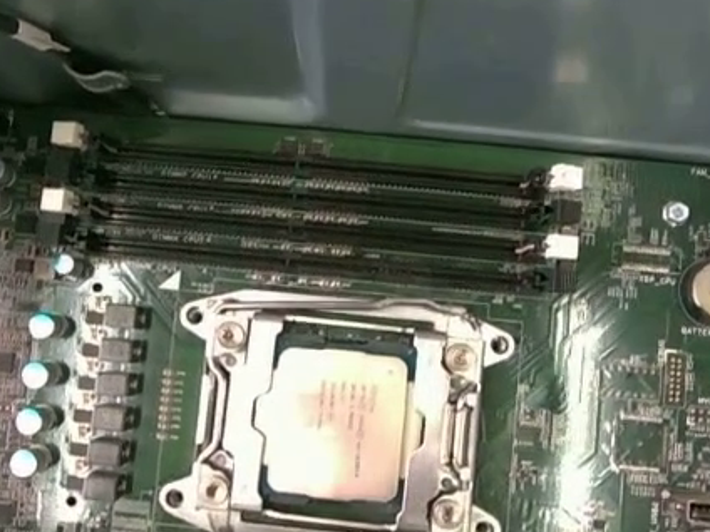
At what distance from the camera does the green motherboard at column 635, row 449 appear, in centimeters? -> 20.2 centimeters
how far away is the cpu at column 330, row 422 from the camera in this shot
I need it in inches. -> 7.6 inches
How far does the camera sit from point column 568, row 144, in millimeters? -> 211 millimeters
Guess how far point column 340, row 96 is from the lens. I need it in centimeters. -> 19.1 centimeters
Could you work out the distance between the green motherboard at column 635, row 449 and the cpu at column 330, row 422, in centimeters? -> 9.3 centimeters
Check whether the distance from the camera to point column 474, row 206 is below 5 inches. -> nope
